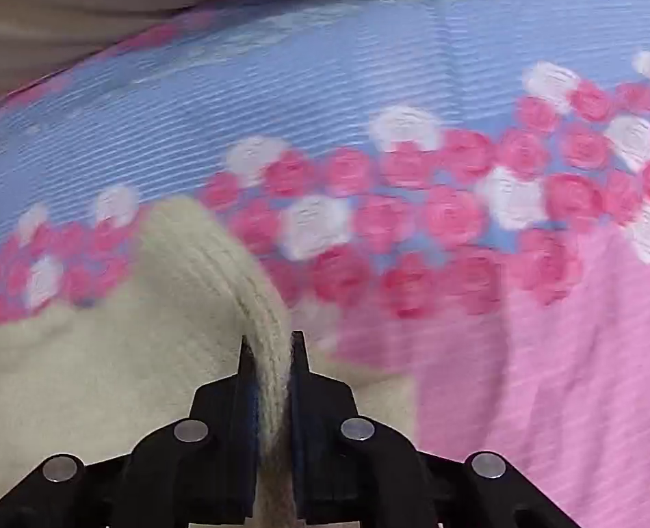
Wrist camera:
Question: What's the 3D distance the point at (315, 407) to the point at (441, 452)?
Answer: Looks like 8.1 centimetres.

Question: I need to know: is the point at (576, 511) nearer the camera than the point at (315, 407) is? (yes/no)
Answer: no

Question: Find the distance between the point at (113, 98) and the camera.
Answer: Maybe 28.4 centimetres.

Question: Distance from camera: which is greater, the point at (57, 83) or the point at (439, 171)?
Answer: The point at (57, 83) is further.

